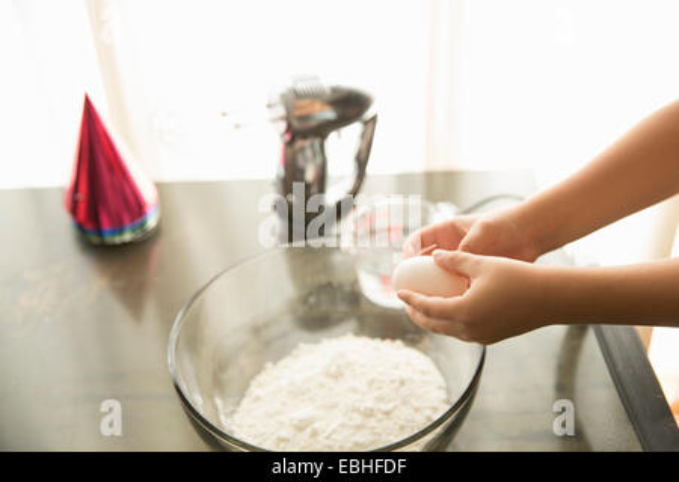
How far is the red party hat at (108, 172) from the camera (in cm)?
90.6
